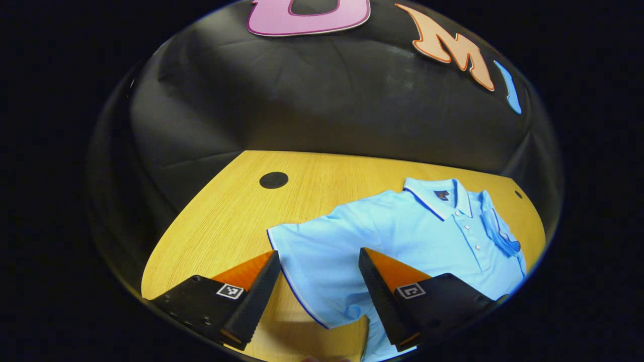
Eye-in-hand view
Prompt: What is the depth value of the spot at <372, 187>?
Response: About 11.4 inches.

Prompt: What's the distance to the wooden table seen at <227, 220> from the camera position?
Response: About 7.7 inches.

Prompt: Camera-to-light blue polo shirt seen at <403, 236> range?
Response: About 7.3 inches.

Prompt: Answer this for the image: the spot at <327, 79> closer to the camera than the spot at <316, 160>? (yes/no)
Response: Yes.

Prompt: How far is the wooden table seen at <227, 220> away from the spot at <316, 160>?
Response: About 9.6 inches.

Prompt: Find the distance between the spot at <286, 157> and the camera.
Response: About 14.4 inches.

